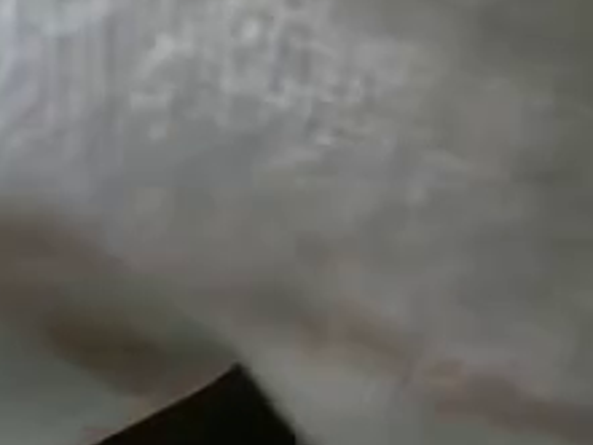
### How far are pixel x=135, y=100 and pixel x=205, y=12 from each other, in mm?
11

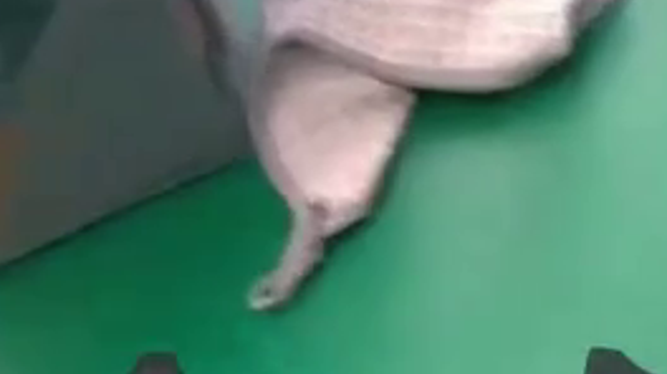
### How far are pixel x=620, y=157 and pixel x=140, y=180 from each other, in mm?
156

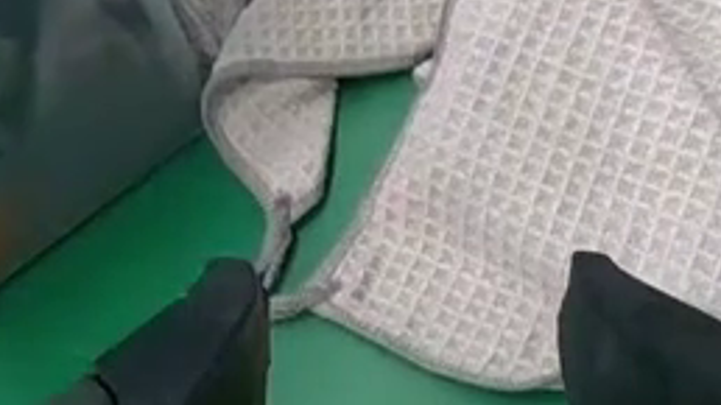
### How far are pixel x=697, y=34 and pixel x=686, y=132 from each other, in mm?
41

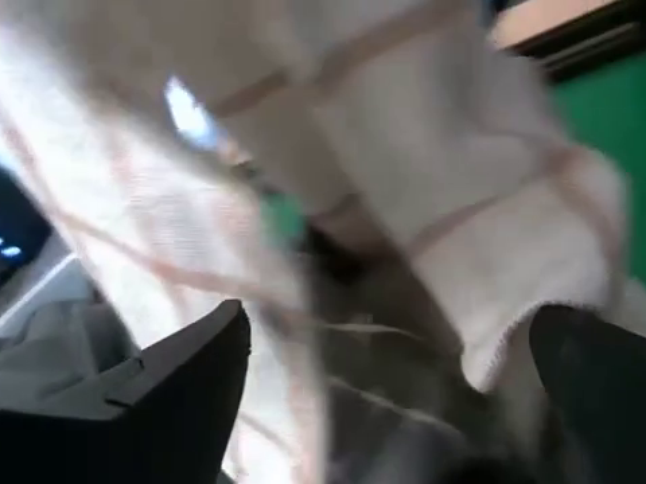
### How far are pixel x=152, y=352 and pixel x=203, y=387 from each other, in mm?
11

